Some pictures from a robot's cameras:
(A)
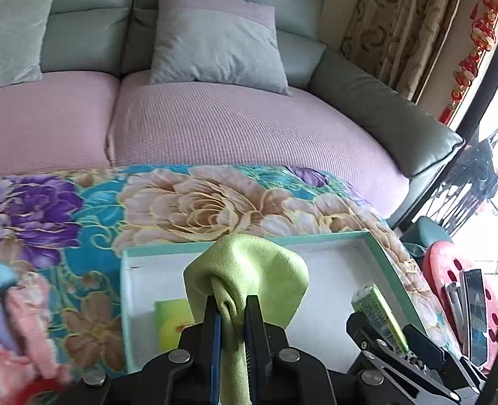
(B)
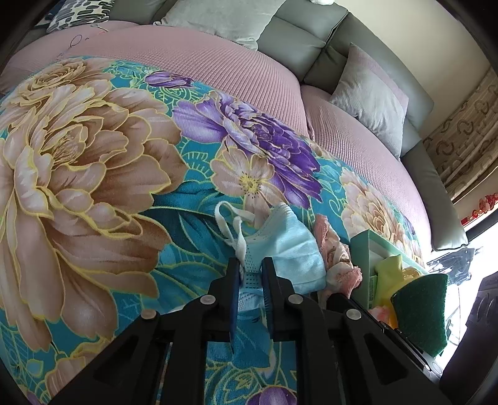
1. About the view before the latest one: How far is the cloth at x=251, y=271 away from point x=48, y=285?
18.8 cm.
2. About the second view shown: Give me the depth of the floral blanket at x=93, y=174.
11.2 cm.
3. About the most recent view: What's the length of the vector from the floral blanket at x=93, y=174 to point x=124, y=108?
9.4 cm.
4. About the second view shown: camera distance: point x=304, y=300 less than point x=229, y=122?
Yes.
